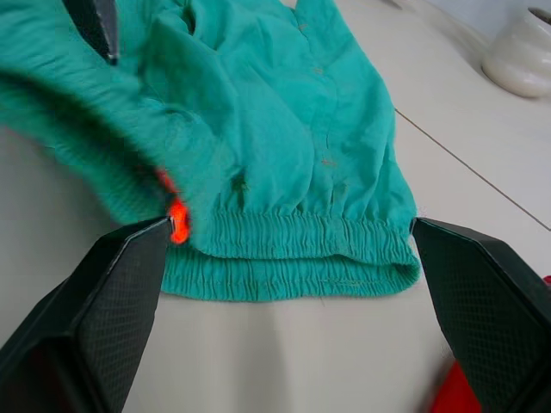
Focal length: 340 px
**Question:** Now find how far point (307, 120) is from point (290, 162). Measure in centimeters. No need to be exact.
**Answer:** 7

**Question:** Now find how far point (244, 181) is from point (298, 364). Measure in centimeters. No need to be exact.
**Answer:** 8

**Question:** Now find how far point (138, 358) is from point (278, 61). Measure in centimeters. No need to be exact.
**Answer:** 24

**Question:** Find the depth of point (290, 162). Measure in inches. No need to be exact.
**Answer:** 7

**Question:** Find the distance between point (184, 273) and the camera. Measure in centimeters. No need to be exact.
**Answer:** 14

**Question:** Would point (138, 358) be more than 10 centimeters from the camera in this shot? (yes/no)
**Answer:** no

